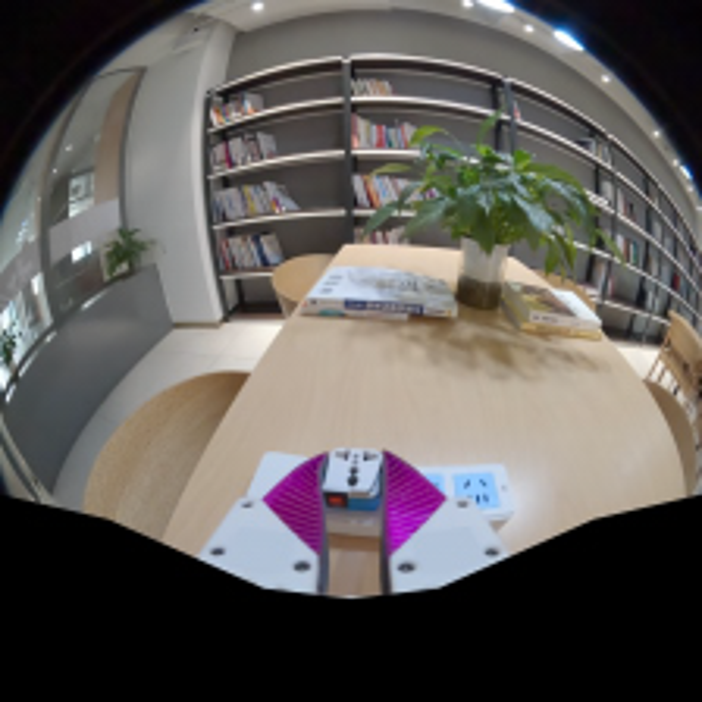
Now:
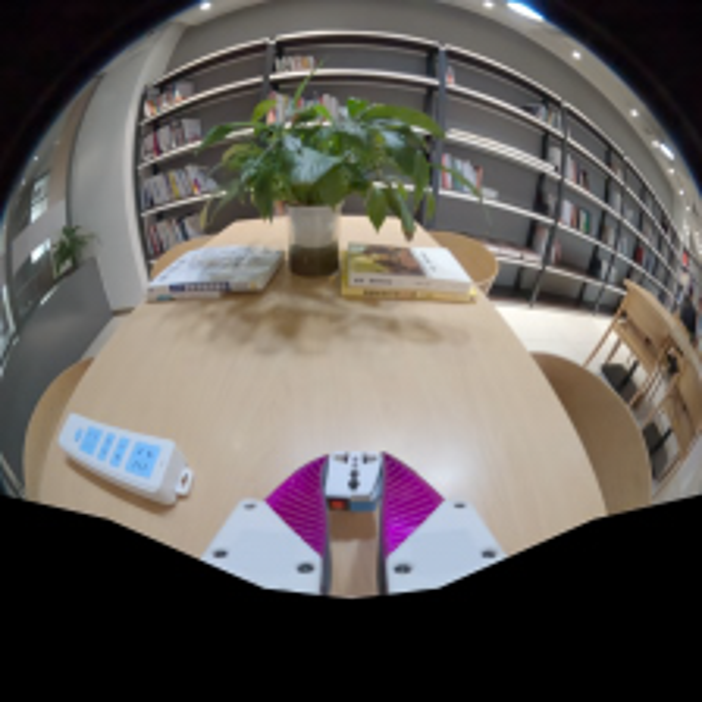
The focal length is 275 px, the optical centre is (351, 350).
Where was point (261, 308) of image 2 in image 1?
[463, 336]
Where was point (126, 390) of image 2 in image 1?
[349, 416]
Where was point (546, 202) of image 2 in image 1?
[602, 236]
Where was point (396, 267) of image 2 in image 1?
[555, 307]
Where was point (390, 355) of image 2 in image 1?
[579, 381]
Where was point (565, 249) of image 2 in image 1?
[618, 281]
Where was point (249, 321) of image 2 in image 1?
[460, 347]
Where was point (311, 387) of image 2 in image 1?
[549, 406]
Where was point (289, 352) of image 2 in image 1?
[516, 379]
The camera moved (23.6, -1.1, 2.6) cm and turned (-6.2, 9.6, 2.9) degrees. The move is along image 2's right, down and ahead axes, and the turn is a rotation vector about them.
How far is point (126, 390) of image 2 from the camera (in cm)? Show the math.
Same point in image 1: (349, 416)
Lens distortion: too large to triangulate
Depth: about 25.2 cm
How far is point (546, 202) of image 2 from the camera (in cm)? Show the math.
Same point in image 1: (602, 236)
Lens distortion: too large to triangulate
Depth: about 153.9 cm
